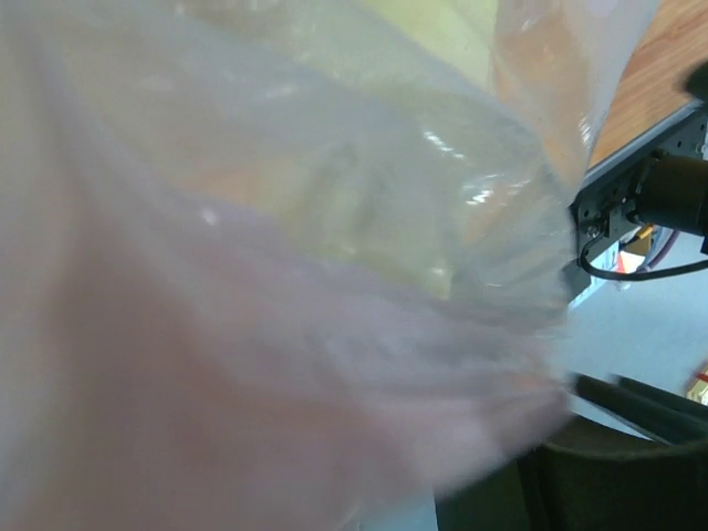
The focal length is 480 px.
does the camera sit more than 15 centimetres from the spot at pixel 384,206 yes
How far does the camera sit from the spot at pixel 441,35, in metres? It's roughly 0.264 metres from the lens.
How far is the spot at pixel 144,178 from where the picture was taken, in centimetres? Roughly 18.1 centimetres.
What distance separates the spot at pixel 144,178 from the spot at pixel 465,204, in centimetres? Estimated: 19.0 centimetres.
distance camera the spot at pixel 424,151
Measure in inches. 10.7 inches.
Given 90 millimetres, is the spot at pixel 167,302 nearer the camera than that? no
